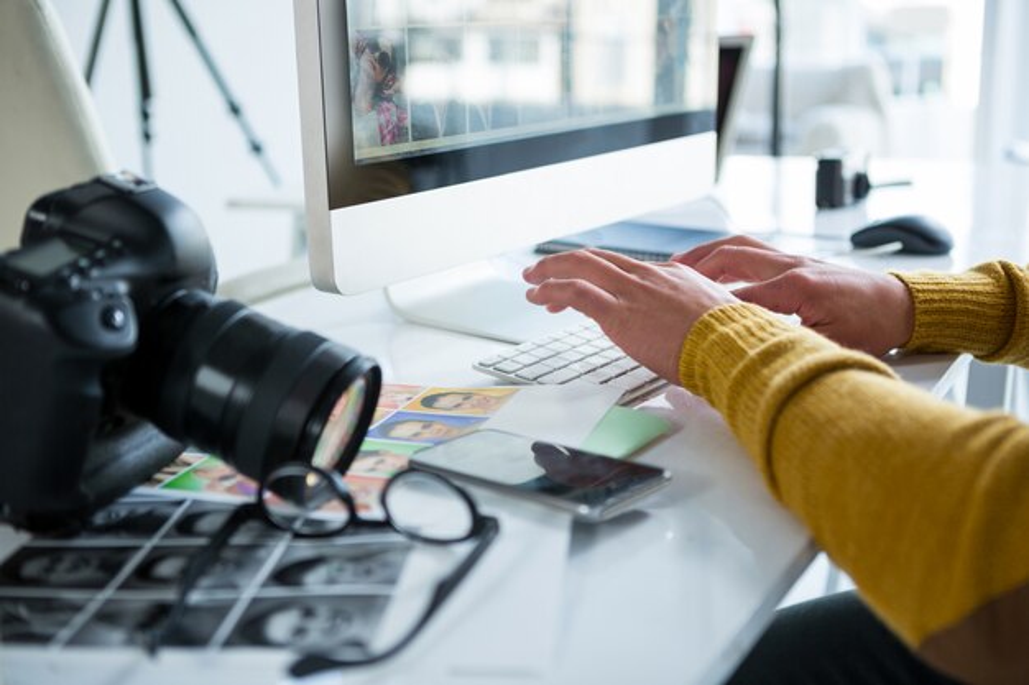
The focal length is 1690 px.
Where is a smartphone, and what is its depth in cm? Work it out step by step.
Location: (543, 473)
Endpoints: (415, 454), (664, 483)
Size in the image = √((664 − 415)² + (483 − 454)²) = 251 px
Physical size ≈ 11.3 cm
Distance = focal length × physical size ÷ size in the image = 1690 × 11.3 ÷ 251 = 76.1 cm
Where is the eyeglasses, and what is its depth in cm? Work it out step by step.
Location: (339, 514)
Endpoints: (184, 570), (493, 518)
Size in the image = √((493 − 184)² + (570 − 518)²) = 313 px
Physical size ≈ 13.5 cm
Distance = focal length × physical size ÷ size in the image = 1690 × 13.5 ÷ 313 = 72.9 cm
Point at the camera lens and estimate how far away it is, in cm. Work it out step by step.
Location: (250, 386)
Endpoints: (138, 350), (369, 422)
Size in the image = √((369 − 138)² + (422 − 350)²) = 242 px
Physical size ≈ 10.2 cm
Distance = focal length × physical size ÷ size in the image = 1690 × 10.2 ÷ 242 = 71.2 cm
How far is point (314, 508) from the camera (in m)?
0.727
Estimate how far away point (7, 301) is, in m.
0.670
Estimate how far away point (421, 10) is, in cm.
93.6
